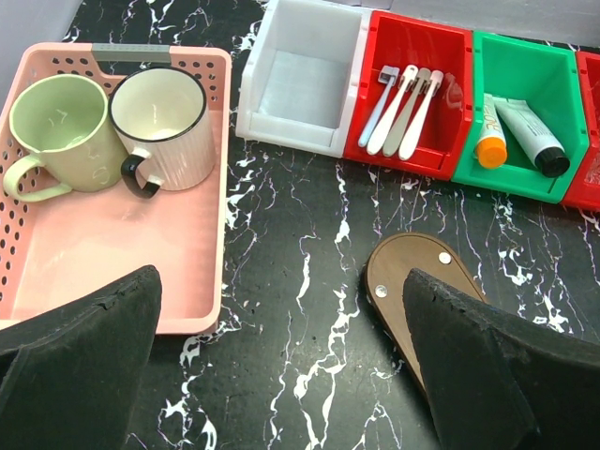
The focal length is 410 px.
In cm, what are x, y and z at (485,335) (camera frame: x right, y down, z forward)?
(4.1, 2.4, 8.9)

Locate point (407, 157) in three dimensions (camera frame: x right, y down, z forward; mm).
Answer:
(109, -69, 417)

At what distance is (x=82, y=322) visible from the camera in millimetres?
90

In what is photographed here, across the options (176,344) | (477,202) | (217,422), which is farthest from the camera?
(477,202)

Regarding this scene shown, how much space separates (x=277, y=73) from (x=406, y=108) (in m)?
0.170

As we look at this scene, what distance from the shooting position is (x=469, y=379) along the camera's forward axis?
0.097 m

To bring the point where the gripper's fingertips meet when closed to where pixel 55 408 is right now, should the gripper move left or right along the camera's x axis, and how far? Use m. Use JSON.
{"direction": "left", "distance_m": 0.043}

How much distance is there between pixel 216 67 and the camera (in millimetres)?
431

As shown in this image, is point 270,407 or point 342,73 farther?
point 342,73

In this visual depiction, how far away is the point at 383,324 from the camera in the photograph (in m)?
0.376

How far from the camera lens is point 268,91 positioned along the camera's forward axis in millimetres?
507

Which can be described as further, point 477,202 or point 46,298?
point 477,202

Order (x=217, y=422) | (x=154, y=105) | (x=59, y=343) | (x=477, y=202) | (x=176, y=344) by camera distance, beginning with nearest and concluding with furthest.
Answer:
(x=59, y=343) < (x=217, y=422) < (x=176, y=344) < (x=154, y=105) < (x=477, y=202)

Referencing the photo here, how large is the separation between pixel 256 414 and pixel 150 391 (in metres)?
0.095

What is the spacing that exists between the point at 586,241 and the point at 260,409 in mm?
397

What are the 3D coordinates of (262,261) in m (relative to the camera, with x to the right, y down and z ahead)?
(-0.039, 0.037, 0.412)

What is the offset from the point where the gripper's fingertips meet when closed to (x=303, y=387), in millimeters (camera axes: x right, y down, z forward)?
(10, 127, 213)

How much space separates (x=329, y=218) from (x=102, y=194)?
243 millimetres

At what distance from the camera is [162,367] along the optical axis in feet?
1.176

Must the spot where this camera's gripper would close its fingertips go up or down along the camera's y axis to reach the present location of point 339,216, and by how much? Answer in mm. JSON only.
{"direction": "up", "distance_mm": 29}

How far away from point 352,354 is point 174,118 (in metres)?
0.288

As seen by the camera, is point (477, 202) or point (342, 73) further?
point (342, 73)

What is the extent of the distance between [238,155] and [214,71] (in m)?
0.093

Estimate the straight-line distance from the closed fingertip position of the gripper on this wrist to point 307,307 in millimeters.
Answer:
253

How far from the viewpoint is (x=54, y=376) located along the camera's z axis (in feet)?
0.259

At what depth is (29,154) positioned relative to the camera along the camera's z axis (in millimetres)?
386

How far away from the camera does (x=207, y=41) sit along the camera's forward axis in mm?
542
